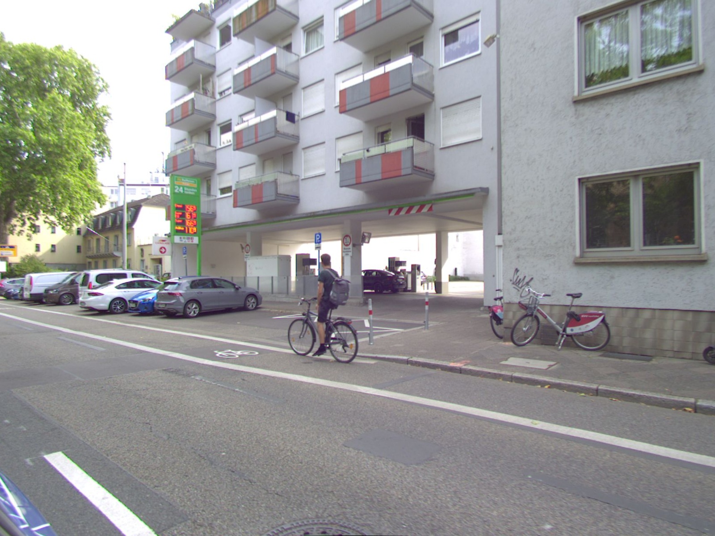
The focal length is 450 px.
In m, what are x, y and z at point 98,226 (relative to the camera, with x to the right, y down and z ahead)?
(-37.97, -5.96, 65.53)

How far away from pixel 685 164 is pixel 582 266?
2.18 m

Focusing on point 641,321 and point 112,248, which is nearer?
point 641,321

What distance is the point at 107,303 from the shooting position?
60.7 feet

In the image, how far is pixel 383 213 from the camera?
18017 millimetres

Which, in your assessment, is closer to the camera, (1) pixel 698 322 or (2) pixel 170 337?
(1) pixel 698 322

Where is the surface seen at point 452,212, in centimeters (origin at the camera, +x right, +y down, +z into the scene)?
(392, -220, 1832)

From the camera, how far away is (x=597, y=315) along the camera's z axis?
24.9 feet

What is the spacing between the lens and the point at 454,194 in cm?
1487

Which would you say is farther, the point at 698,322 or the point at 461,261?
the point at 461,261

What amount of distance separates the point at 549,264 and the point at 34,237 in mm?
74442

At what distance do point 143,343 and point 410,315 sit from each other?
8325mm

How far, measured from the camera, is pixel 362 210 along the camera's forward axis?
1783cm

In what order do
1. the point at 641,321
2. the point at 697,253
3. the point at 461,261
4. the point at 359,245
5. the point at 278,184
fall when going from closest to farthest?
the point at 697,253, the point at 641,321, the point at 359,245, the point at 278,184, the point at 461,261

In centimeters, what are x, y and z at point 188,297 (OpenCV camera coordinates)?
(-614, 104, 1625)

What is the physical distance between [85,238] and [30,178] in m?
26.1

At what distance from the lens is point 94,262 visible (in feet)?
215

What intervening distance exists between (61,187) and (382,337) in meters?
49.4

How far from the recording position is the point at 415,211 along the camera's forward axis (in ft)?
53.9

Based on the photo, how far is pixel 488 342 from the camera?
29.8 feet

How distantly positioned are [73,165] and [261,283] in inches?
1414

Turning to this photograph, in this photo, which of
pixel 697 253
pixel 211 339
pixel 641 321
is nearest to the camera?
pixel 697 253

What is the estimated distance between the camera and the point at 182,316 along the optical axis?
16199 millimetres
